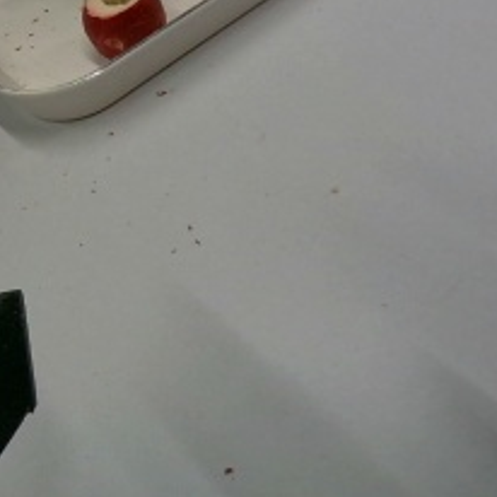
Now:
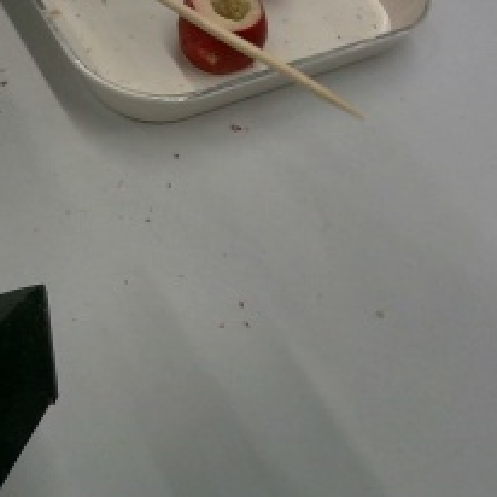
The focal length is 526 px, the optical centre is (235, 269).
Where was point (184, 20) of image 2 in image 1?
[86, 23]
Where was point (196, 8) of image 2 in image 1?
[90, 10]
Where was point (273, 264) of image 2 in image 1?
[216, 185]
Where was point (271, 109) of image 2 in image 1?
[192, 67]
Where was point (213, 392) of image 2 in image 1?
[175, 309]
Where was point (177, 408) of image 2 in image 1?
[143, 333]
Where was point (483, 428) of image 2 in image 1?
[481, 258]
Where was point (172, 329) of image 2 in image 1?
[128, 269]
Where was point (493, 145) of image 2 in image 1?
[427, 9]
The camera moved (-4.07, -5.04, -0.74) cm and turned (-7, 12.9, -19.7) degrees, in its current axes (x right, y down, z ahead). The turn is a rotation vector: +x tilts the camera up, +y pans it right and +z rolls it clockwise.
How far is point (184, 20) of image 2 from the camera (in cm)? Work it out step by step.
In image 1: (86, 23)
Lens distortion: small
Without the rotation = (86, 23) rotated by (7, -12.9, 19.7) degrees = (55, -148)
Parallax in y = -148 - 20 = -168 px
Pixels from centre = -148 - 269 = -417 px
Depth = (focal length * move down - pixels from centre * move ahead) / parallax = (526 * (-5.04) - (-417) * (-0.74)) / (-168) = (-2651.04 - 308.58) / (-168) = -2959.62 / (-168) = 17.6 cm
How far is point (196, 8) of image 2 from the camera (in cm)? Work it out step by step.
In image 1: (90, 10)
Lens distortion: small
Without the rotation = (90, 10) rotated by (7, -12.9, 19.7) degrees = (64, -161)
Parallax in y = -161 - 8 = -169 px
Pixels from centre = -161 - 269 = -430 px
Depth = (focal length * move down - pixels from centre * move ahead) / parallax = (526 * (-5.04) - (-430) * (-0.74)) / (-169) = (-2651.04 - 318.2) / (-169) = -2969.24 / (-169) = 17.6 cm
